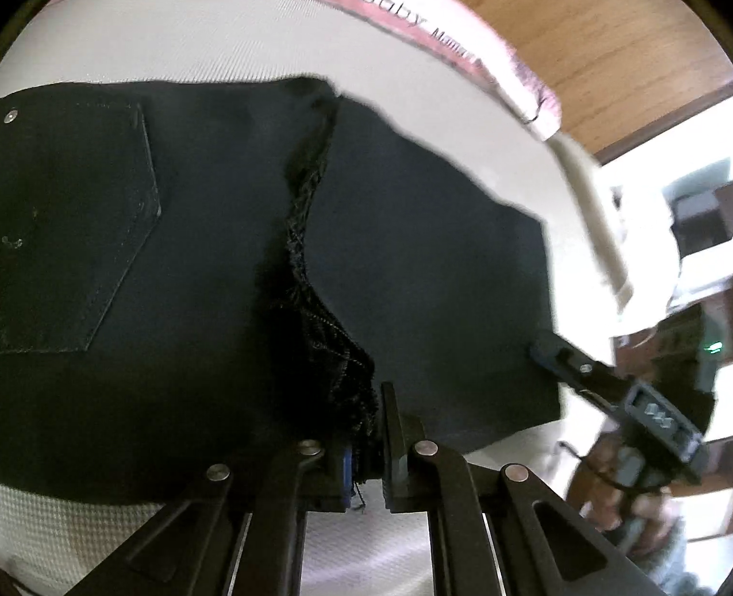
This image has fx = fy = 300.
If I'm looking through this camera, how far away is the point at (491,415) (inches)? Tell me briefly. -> The point at (491,415) appears at a camera distance of 7 in.
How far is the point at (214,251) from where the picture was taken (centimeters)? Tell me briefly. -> The estimated depth of the point at (214,251) from the camera is 11 cm.
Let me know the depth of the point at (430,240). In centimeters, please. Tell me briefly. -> The distance from the camera to the point at (430,240) is 19 cm.
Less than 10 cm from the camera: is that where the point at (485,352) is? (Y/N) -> N
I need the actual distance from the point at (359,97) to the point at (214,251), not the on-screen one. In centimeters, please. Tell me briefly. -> The straight-line distance between the point at (359,97) and the point at (214,251) is 19 cm.
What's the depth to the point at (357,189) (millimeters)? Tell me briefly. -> The point at (357,189) appears at a camera distance of 161 mm.
